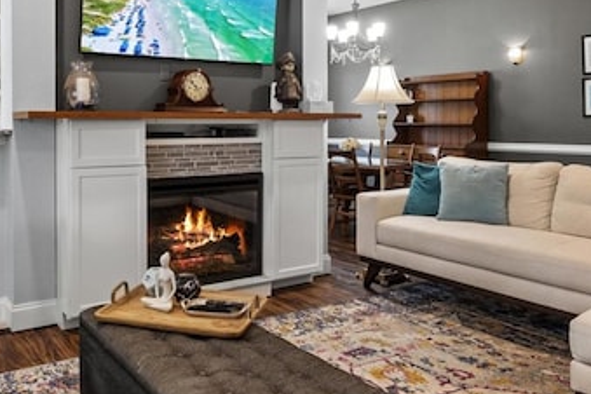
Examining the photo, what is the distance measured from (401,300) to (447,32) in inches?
190

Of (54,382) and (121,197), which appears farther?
(121,197)

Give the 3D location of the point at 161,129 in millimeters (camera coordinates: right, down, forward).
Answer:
(-844, -420, 3602)

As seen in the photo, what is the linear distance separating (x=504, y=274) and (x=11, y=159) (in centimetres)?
271

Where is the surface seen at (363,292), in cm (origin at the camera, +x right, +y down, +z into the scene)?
(43, 62, 412)

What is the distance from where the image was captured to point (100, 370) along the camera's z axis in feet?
6.39

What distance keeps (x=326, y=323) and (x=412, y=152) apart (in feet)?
12.9

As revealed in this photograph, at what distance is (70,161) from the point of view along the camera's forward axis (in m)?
3.02

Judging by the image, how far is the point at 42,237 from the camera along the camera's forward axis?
315cm

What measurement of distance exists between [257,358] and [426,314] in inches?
81.7

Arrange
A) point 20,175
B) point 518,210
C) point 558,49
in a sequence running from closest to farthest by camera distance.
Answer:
point 20,175, point 518,210, point 558,49

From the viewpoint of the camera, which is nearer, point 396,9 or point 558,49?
point 558,49

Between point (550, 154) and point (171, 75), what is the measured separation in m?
4.65

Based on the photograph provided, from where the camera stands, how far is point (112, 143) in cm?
316

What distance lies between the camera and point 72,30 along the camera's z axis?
3319mm

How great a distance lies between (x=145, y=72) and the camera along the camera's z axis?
146 inches

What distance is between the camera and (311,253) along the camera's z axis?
4.22 metres

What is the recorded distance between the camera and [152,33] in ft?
11.9

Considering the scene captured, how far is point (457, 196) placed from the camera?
397 centimetres

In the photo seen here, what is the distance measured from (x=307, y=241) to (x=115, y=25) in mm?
1945

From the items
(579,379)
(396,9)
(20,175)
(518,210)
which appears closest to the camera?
(579,379)

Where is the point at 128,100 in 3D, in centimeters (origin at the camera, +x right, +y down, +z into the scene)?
(-108, -62, 365)

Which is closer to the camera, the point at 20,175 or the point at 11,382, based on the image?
the point at 11,382
